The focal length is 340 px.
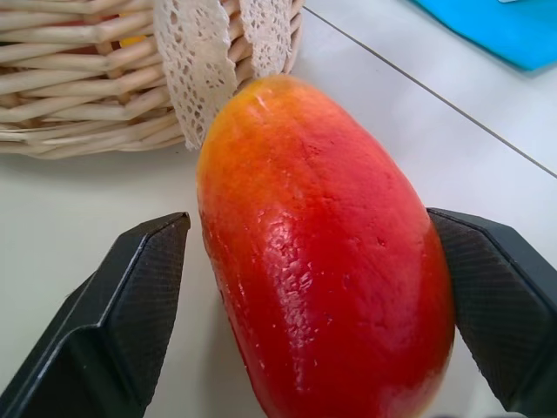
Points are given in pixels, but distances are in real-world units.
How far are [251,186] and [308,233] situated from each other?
0.060 ft

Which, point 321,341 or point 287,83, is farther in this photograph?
point 287,83

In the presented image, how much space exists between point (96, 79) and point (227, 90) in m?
0.044

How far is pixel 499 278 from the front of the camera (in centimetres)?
6.6

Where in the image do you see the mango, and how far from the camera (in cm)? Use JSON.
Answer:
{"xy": [322, 262], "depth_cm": 6.7}

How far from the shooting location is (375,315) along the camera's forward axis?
6.4 cm

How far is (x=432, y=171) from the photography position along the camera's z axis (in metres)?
0.156

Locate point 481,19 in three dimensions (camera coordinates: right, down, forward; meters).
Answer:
(0.142, -0.129, 0.231)

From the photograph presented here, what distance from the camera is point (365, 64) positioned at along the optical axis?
203 millimetres

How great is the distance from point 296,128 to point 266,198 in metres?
0.021

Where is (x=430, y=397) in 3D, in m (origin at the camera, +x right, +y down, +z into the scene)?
(0.033, 0.039, 0.070)

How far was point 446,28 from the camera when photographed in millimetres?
228

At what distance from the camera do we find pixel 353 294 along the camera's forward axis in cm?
6.5

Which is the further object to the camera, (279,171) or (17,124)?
(17,124)

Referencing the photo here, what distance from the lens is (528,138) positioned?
17.2 cm

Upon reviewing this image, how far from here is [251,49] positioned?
0.129m

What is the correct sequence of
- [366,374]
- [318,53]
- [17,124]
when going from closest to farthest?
[366,374], [17,124], [318,53]

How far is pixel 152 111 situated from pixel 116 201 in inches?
1.53
